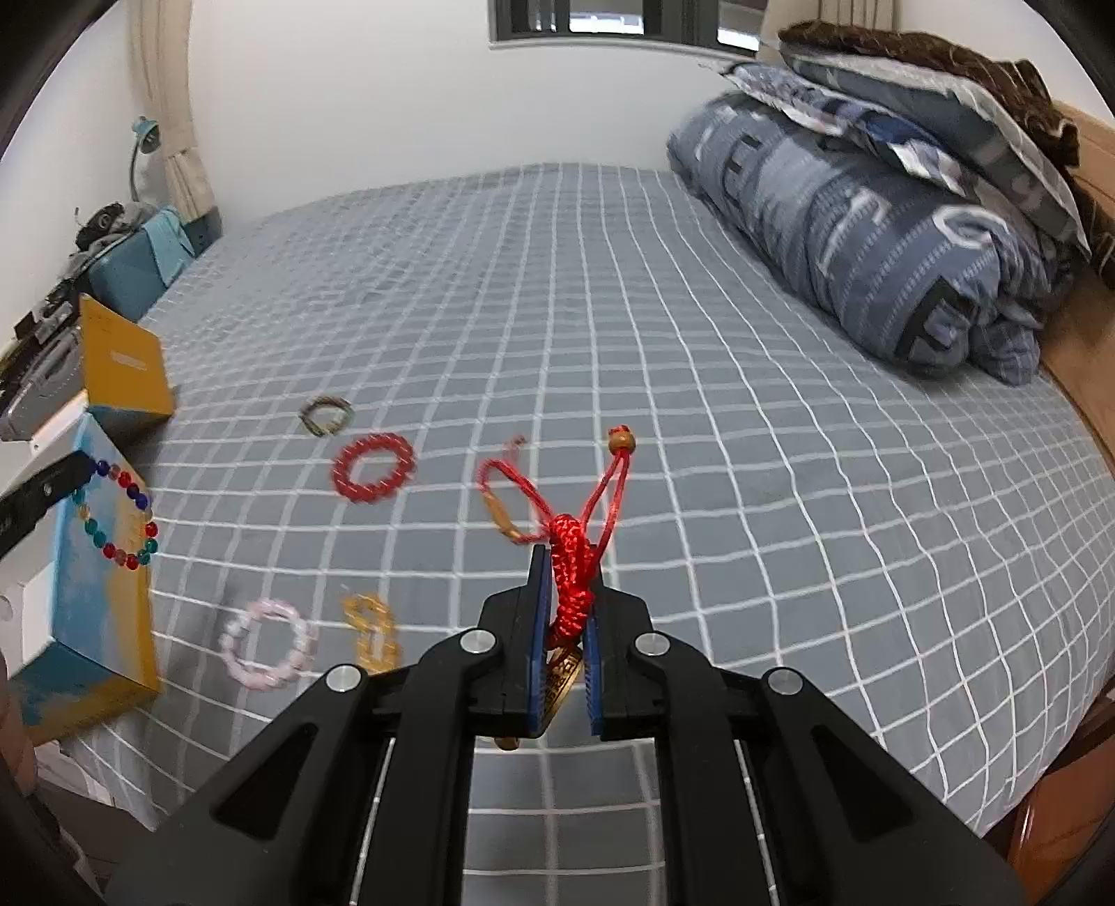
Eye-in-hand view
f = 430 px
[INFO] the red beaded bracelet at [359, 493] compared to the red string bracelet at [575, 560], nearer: the red string bracelet
